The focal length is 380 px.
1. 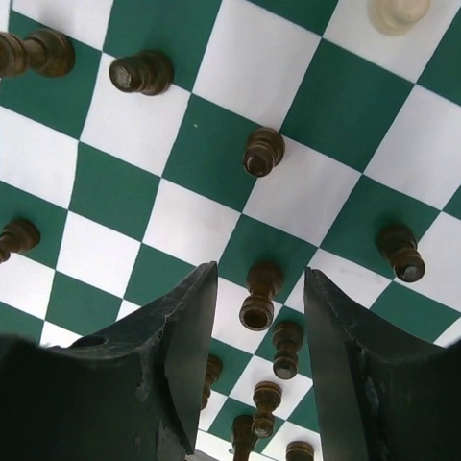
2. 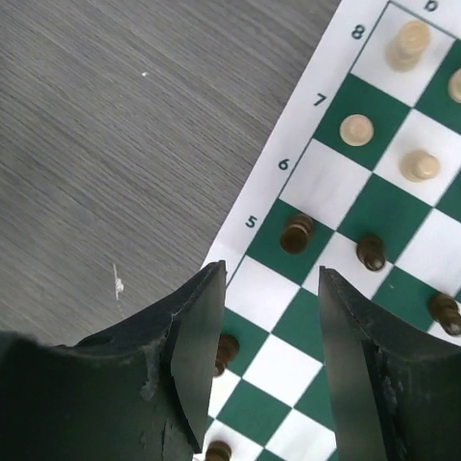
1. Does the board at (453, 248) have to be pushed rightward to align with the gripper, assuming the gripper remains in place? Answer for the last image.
nope
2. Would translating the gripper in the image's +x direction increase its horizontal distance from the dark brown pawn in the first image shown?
yep
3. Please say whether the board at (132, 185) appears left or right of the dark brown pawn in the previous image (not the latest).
right
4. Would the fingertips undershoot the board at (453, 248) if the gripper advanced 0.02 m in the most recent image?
yep
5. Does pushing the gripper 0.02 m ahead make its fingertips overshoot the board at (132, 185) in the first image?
nope
